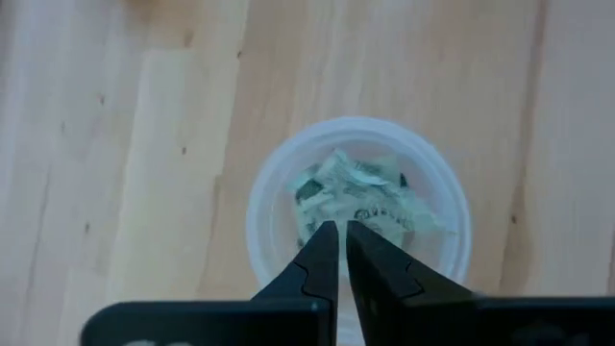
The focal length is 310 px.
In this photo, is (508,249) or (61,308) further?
(61,308)

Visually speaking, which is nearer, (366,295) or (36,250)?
(366,295)

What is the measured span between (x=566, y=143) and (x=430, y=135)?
0.071 metres

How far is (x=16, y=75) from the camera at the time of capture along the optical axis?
30.6cm

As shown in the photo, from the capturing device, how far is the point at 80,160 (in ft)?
0.897

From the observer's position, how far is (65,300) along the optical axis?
10.53 inches

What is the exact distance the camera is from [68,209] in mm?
274

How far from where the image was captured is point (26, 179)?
29.2 cm

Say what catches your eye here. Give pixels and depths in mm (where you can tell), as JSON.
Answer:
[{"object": "clear cup", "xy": [357, 153]}, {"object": "sweetener packets", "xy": [357, 200], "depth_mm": 171}]

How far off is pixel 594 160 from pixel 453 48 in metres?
0.097

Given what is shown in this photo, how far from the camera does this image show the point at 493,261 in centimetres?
17.5

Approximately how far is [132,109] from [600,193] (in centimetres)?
32.5

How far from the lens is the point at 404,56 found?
7.74 inches

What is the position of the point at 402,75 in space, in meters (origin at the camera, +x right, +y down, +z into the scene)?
(0.058, -0.064, 0.196)

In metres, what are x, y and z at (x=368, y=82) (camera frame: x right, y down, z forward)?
(0.038, -0.062, 0.202)

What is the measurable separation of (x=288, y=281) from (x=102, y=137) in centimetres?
27.4

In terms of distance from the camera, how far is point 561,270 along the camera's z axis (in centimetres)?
16.5
